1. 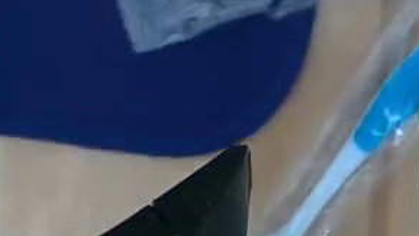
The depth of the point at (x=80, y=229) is 15.2 centimeters.
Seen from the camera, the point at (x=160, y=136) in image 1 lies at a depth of 14.1 centimeters.
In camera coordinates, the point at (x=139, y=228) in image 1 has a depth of 7.1 centimeters.
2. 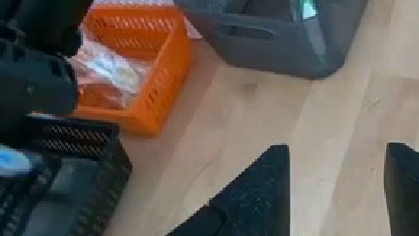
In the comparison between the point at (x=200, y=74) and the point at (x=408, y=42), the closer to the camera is the point at (x=408, y=42).
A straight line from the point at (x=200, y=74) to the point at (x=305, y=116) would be 11.5 centimeters long.
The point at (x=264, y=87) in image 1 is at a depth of 13.3 centimeters.
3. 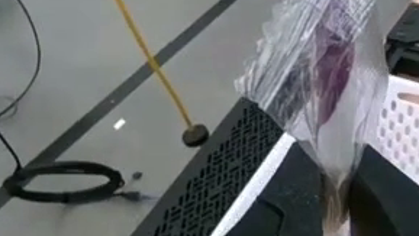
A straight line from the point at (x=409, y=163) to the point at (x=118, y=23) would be 190.1 centimeters long.
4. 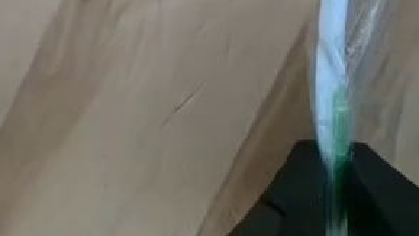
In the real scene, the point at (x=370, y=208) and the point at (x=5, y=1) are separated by 7.7 centimeters, point to point.
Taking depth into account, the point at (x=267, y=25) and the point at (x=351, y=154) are 3.3 centimeters apart.
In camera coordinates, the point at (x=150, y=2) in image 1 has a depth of 13.6 centimeters.
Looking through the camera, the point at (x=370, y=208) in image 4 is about 7.5 centimeters away.
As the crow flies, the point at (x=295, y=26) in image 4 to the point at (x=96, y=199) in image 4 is 5.5 centimeters.
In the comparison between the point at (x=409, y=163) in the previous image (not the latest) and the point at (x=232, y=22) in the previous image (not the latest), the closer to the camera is the point at (x=409, y=163) in the previous image (not the latest).
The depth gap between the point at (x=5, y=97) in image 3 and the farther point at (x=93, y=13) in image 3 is 28.8 centimeters.
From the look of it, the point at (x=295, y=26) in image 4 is 9.8 centimeters from the camera.
